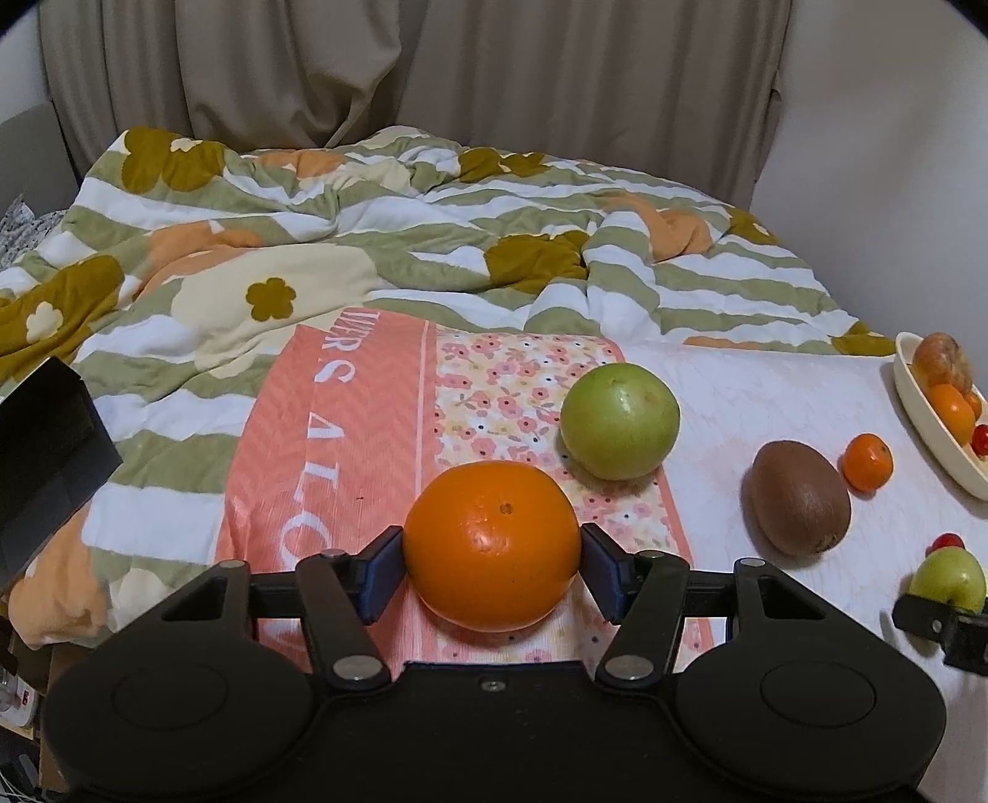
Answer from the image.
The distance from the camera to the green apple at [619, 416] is 0.180 m.
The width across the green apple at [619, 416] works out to 0.051 m.
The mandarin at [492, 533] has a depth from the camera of 0.127 m.
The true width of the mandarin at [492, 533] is 0.054 m.
